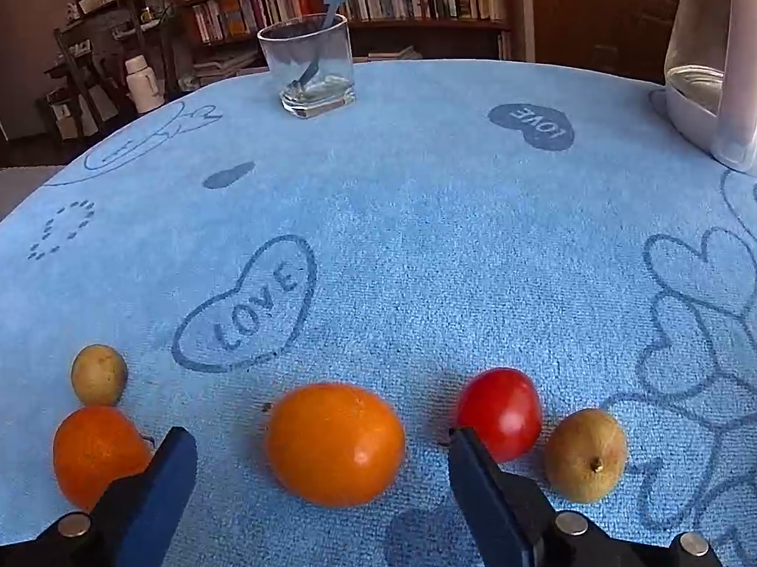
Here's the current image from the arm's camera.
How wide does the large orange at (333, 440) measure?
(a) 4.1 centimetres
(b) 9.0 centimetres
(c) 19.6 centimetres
a
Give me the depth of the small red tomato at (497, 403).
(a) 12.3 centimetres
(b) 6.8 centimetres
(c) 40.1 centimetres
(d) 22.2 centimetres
a
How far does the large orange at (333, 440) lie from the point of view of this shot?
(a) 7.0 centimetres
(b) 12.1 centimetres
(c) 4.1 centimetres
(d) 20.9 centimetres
b
